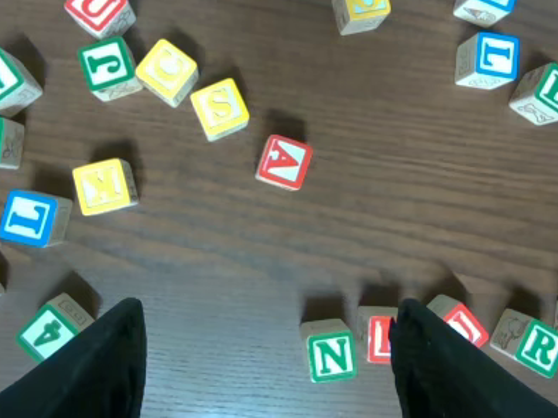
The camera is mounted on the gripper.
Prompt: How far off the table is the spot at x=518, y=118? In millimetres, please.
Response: 0mm

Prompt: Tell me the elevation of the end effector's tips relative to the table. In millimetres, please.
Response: 226mm

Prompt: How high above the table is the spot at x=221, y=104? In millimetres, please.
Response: 30mm

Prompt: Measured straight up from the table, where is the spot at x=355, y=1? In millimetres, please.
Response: 30mm

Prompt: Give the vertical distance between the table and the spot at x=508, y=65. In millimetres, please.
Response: 30mm

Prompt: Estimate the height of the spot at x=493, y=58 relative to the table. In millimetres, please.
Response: 30mm

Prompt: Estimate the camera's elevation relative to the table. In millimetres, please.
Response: 323mm

